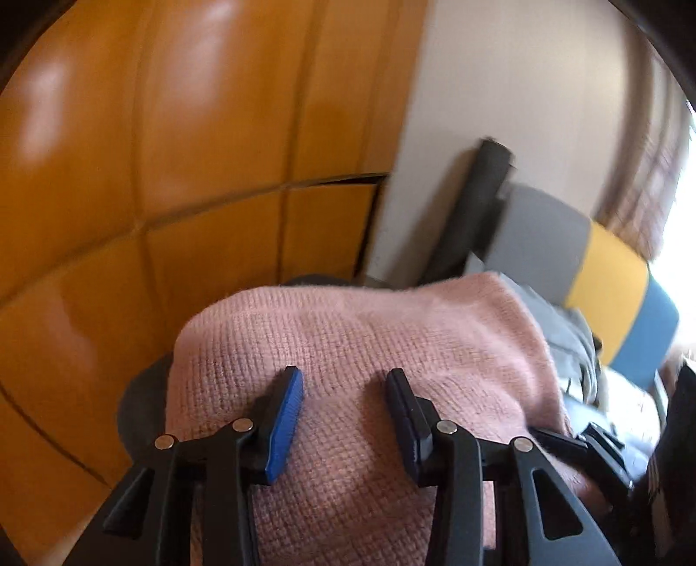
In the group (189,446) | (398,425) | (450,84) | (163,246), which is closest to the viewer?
(189,446)

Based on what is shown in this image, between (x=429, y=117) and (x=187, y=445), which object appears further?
(x=429, y=117)

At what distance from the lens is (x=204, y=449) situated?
0.210 feet

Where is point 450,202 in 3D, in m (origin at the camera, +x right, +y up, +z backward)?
(0.473, 0.433, -1.068)

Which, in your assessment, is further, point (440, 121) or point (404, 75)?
point (440, 121)

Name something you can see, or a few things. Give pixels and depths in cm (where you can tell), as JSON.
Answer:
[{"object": "orange wooden panels", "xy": [173, 152], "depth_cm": 31.7}, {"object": "dark round tabletop", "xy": [139, 405]}]

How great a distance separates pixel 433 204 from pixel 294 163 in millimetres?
786

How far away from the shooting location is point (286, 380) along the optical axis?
0.326 feet

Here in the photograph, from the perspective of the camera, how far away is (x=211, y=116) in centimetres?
33.6

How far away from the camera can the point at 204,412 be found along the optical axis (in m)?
0.092

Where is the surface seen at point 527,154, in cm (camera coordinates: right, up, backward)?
(77.6, 61.1, -79.8)

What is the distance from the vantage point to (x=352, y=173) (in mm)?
726

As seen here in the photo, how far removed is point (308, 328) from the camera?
0.445ft

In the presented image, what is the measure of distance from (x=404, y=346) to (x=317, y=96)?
627mm

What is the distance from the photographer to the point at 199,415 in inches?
3.59

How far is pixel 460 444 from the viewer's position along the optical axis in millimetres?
63

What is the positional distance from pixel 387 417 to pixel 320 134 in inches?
25.86

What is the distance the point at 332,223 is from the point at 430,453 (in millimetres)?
751
